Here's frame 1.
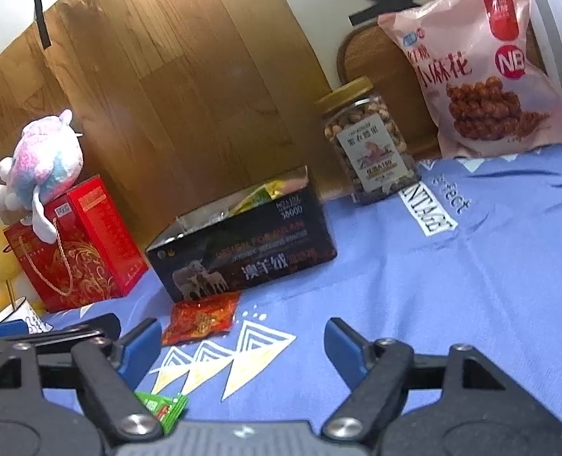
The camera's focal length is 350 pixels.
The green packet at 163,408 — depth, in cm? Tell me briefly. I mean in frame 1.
Roughly 22.9cm from the viewpoint.
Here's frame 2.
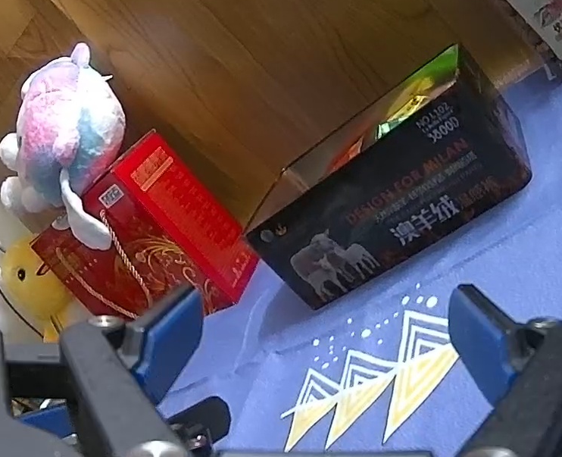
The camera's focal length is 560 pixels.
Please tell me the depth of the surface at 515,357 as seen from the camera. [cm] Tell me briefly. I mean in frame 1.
16.1cm.
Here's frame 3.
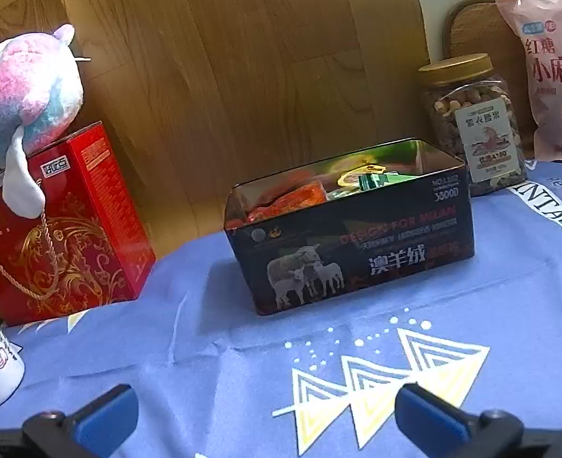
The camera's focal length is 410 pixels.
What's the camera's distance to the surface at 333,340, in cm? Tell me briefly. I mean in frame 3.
Approximately 28.9cm.
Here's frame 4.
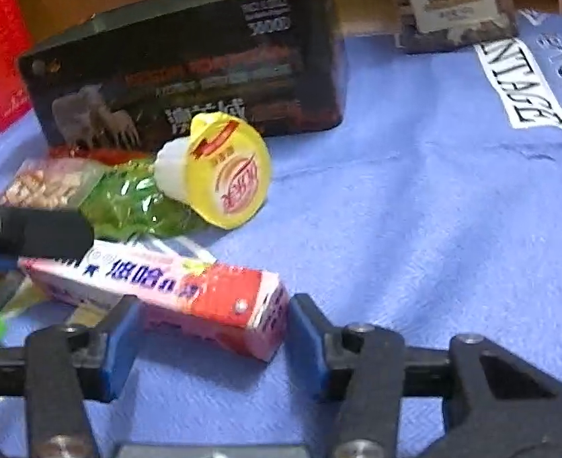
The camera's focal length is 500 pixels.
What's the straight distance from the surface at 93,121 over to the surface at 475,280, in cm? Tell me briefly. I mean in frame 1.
Looks like 60.1cm.
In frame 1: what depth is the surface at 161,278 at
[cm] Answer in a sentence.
The camera is 38.8cm from the surface at 161,278.
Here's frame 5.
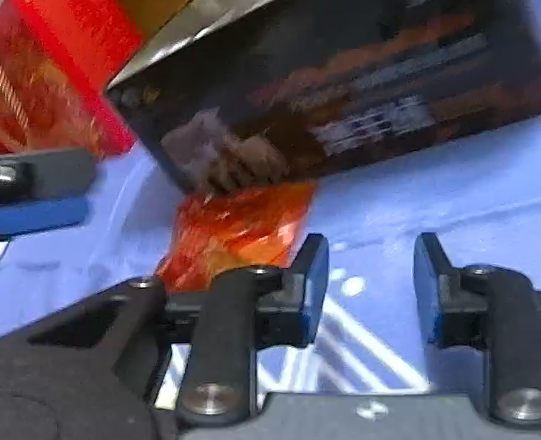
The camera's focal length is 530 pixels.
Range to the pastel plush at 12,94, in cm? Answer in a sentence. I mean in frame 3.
The depth is 32.2cm.
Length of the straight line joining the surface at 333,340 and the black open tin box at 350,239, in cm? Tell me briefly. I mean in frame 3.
Best guess: 8.1cm.
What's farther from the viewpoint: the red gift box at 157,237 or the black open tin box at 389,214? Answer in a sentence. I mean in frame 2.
The red gift box is the more distant one.
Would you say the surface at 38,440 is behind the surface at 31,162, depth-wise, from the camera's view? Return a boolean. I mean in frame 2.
False
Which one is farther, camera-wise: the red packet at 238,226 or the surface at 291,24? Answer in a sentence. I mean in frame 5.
The red packet at 238,226 is further away.
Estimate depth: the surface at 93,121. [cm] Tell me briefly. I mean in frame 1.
Looks like 53.2cm.
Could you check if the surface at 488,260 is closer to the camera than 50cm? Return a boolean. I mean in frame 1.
True
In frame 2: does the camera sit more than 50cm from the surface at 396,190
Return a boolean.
False
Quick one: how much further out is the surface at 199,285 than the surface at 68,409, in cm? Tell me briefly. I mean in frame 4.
Around 7.8cm, I think.
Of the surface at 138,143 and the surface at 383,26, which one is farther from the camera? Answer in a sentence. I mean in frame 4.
The surface at 383,26 is farther.
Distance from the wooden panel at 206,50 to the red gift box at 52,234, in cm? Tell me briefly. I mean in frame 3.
Around 27.3cm.
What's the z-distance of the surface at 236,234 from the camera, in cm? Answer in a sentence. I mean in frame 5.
That's 23.9cm.
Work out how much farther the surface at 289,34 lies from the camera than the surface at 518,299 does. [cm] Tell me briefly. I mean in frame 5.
Around 11.1cm, I think.
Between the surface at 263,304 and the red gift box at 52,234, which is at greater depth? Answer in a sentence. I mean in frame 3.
That's the red gift box at 52,234.
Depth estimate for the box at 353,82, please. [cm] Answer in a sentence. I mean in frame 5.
I'd estimate 20.1cm.
